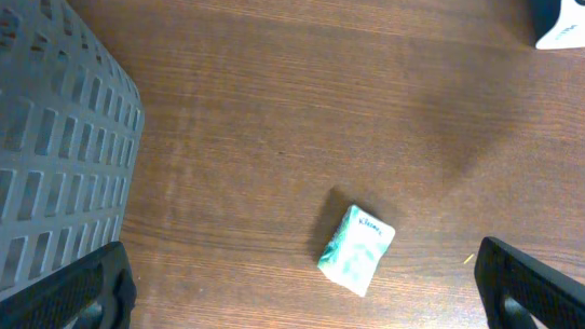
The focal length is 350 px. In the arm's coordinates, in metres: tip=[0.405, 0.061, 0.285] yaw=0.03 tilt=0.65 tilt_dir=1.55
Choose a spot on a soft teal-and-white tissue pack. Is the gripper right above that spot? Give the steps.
Soft teal-and-white tissue pack: pixel (361, 242)
Going straight down, the gripper lands at: (293, 217)
Gap right in the image ≈ 0.068 m
Gap up in the image ≈ -0.022 m
Image right, in the arm's axes = (cos(yaw), sin(yaw)) = (cos(0.03), sin(0.03)) = (1.000, 0.030)
Image up, in the arm's axes = (-sin(yaw), cos(yaw)) = (-0.030, 1.000)
Move = gap right * image right + gap up * image up = 0.068 * (1.000, 0.030) + (-0.022) * (-0.030, 1.000) = (0.069, -0.020) m
Goal = tip + move = (0.405, 0.061) + (0.069, -0.020) = (0.474, 0.041) m
Distance to move = sqrt(0.069^2 + (-0.020)^2) = 0.072 m
Lined up (within 0.02 m)? 0.072 >= 0.02, so no
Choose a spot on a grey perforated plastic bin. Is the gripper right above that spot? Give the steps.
Grey perforated plastic bin: pixel (51, 109)
Going straight down, the gripper lands at: (293, 217)
Gap right in the image ≈ -0.152 m
Gap up in the image ≈ 0.070 m
Image right, in the arm's axes = (cos(yaw), sin(yaw)) = (cos(0.03), sin(0.03)) = (1.000, 0.030)
Image up, in the arm's axes = (-sin(yaw), cos(yaw)) = (-0.030, 1.000)
Move = gap right * image right + gap up * image up = -0.152 * (1.000, 0.030) + 0.070 * (-0.030, 1.000) = (-0.154, 0.065) m
Goal = tip + move = (0.405, 0.061) + (-0.154, 0.065) = (0.251, 0.126) m
Distance to move = sqrt((-0.154)^2 + 0.065^2) = 0.167 m
Lined up (within 0.02 m)? 0.167 >= 0.02, so no
